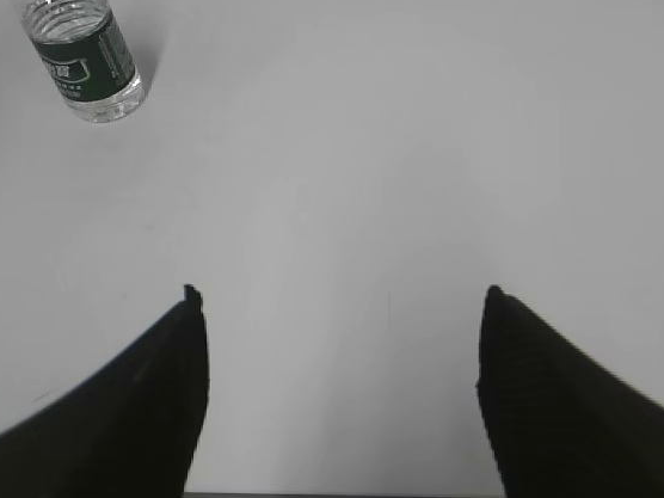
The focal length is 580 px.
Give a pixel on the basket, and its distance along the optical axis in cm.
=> no basket visible
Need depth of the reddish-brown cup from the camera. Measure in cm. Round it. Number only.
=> reddish-brown cup not visible
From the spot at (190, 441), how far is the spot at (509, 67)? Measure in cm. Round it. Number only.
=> 45
